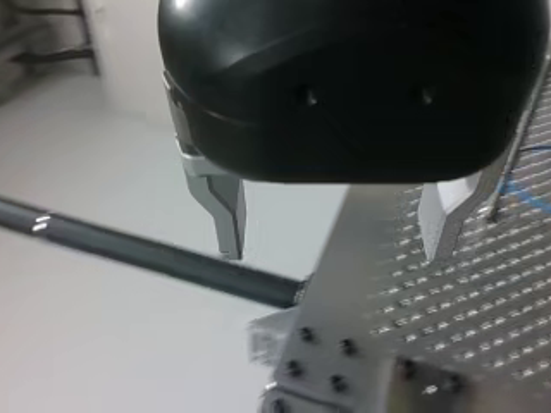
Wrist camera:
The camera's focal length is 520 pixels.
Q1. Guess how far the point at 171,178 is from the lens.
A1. About 61.9 inches

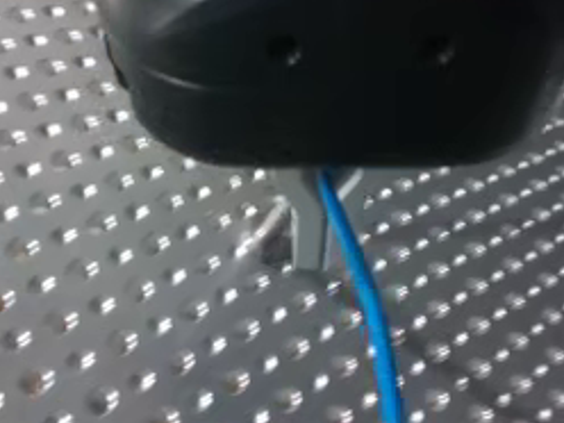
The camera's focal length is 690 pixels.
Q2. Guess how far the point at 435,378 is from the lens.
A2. About 10.6 inches

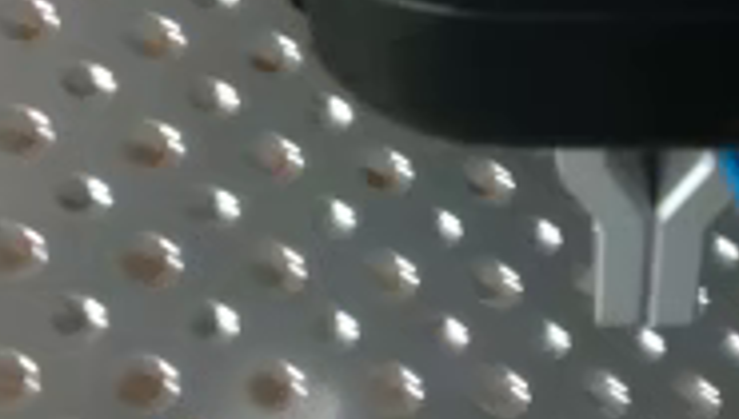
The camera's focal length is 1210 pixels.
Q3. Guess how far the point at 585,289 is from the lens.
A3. About 8.9 inches

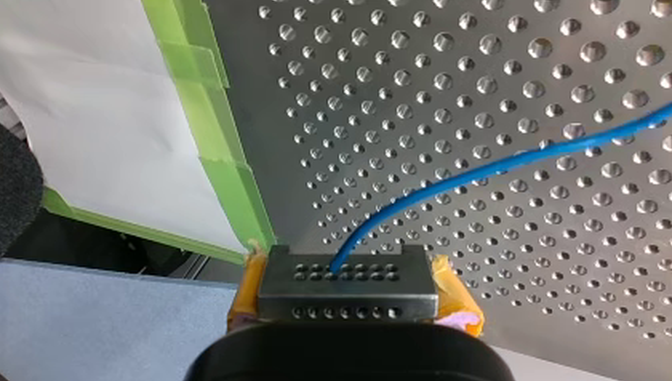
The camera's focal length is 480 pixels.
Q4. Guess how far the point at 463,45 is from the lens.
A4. About 8.5 inches

